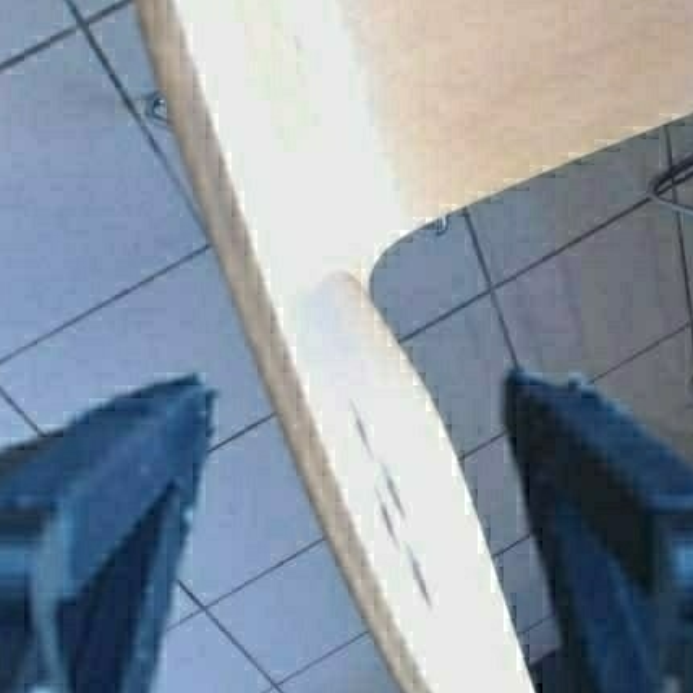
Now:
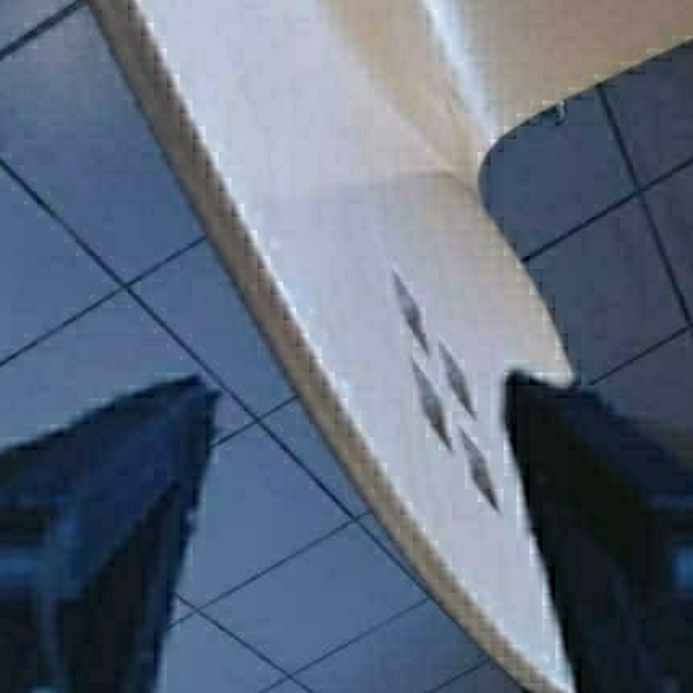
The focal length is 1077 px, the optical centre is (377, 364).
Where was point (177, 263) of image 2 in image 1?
[41, 345]
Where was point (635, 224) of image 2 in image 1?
[487, 319]
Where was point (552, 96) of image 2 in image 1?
[441, 209]
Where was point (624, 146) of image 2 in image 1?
[478, 247]
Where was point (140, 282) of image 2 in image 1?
[1, 364]
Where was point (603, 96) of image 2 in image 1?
hidden
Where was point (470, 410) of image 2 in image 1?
[415, 510]
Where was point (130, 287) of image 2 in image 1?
out of view
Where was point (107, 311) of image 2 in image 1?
out of view
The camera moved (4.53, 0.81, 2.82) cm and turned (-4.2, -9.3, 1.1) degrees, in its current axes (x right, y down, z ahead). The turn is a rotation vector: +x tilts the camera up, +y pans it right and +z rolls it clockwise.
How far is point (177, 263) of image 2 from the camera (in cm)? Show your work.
Same point in image 1: (41, 345)
Lens distortion: small
Corrected for the turn = (41, 345) rotated by (4.2, 9.3, -1.1) degrees = (223, 272)
Disparity in x = 223 − 177 = 46 px
Pixels from centre = 223 − 377 = -154 px
Depth = (focal length × move right − pixels from centre × move ahead) / disparity = (1077 × 4.53 − (-154) × 2.82) / 46 = (4878.81 − (-434.28)) / 46 = 5313.09 / 46 = 115.5 cm
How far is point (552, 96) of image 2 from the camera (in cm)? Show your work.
Same point in image 1: (441, 209)
Lens distortion: small
Corrected for the turn = (441, 209) rotated by (4.2, 9.3, -1.1) degrees = (618, 120)
Disparity in x = 618 − 552 = 66 px
Pixels from centre = 618 − 377 = 241 px
Depth = (focal length × move right − pixels from centre × move ahead) / disparity = (1077 × 4.53 − 241 × 2.82) / 66 = (4878.81 − 679.62) / 66 = 4199.19 / 66 = 63.6 cm
